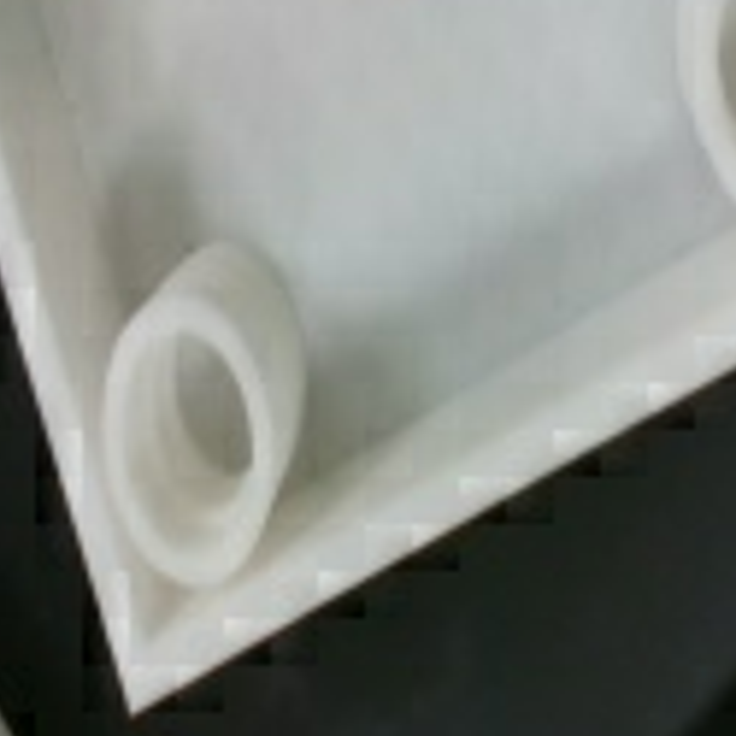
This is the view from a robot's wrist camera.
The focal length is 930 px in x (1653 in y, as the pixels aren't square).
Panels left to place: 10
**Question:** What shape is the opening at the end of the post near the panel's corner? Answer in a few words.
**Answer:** Round, looking oval from this angle.

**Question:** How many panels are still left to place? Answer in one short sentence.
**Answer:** There are 10 panels left to place.

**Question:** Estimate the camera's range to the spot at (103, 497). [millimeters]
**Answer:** 184 mm

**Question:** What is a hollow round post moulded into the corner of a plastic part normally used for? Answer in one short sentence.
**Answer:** It normally takes a screw or peg to fasten or align the part.

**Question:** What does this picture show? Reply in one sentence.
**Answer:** It shows a blurry close-up of the corner of a white panel with a raised rim and hollow round posts, set against a dark background.

